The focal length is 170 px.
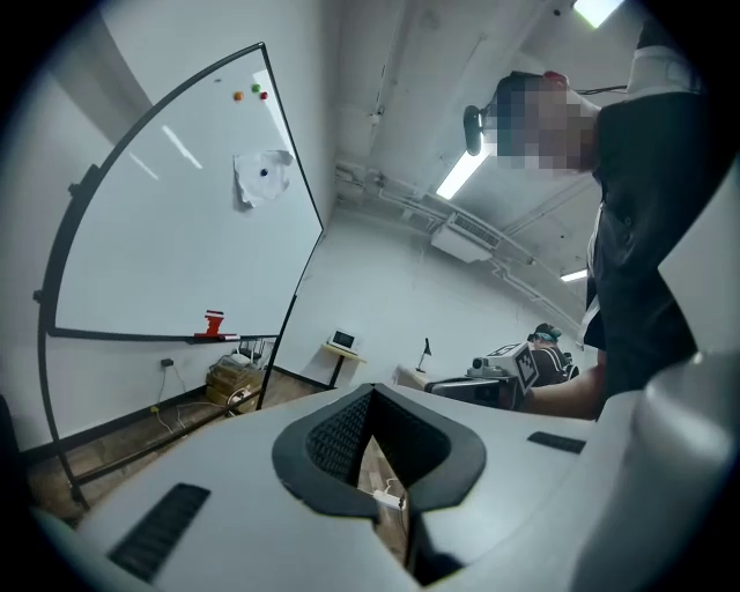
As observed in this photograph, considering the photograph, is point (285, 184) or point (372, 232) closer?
point (285, 184)

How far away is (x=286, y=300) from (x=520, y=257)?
12.947ft

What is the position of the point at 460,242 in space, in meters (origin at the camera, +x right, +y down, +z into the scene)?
(1.468, -0.897, 2.603)

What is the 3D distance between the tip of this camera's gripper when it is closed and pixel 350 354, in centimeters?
217.4

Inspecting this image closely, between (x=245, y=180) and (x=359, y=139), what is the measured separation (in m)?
1.95

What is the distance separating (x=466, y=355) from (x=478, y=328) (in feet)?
1.88

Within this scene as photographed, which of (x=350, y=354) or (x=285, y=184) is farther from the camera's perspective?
(x=350, y=354)

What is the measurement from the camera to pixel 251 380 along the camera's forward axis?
148.4cm

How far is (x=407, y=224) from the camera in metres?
3.11

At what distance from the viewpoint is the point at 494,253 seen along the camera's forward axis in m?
2.79

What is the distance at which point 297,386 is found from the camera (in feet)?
7.25

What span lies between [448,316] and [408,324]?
30.65 inches

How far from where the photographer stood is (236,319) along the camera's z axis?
2.238ft

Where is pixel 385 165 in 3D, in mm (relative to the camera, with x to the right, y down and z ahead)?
(205, -1809, 2074)

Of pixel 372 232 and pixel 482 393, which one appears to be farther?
pixel 372 232

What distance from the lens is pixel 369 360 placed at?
2.67m

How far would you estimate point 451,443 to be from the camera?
54mm

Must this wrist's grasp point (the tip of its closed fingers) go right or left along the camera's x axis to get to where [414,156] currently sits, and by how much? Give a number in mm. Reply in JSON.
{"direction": "right", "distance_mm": 546}

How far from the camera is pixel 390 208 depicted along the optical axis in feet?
9.53

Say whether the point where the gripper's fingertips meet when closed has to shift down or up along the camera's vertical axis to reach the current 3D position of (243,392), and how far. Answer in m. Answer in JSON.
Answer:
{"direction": "down", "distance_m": 0.855}

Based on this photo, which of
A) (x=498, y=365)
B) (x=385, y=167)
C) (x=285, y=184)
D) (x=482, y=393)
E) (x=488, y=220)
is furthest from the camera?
(x=488, y=220)

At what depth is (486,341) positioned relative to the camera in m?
3.04

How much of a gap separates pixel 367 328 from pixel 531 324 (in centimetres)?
400.0

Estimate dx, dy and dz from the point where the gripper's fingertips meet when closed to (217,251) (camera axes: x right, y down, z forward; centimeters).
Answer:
(-53.0, -21.0, 36.7)

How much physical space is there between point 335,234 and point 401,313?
5.787ft

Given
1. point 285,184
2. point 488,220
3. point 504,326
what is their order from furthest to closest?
point 504,326
point 488,220
point 285,184

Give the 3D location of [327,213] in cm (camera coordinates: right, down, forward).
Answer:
(-69.8, -136.7, 264.7)
